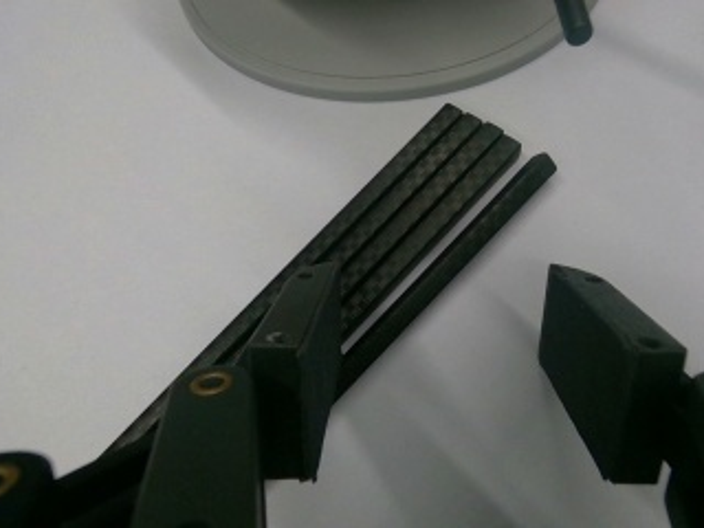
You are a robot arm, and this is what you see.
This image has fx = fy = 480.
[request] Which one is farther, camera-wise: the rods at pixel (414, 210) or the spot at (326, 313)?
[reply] The rods at pixel (414, 210), by depth.
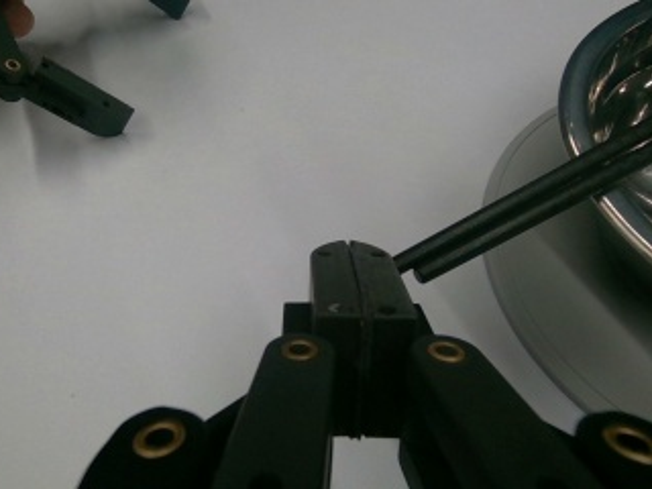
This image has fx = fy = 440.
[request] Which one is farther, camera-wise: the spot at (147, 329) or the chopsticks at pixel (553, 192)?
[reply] The spot at (147, 329), by depth.
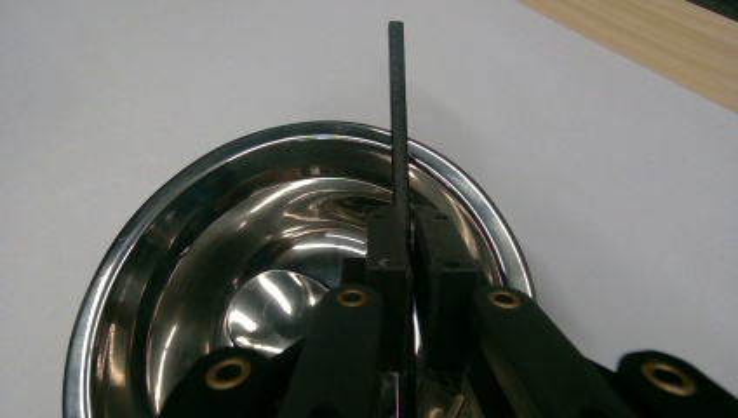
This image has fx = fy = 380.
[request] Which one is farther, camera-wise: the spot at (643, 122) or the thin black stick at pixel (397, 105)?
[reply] The spot at (643, 122), by depth.
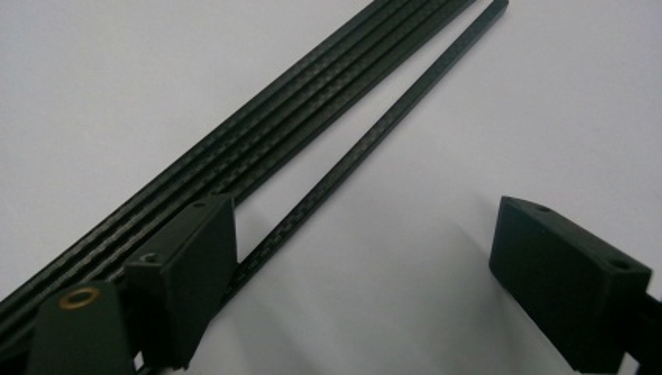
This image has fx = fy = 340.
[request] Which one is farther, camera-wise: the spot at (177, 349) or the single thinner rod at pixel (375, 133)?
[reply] The single thinner rod at pixel (375, 133), by depth.
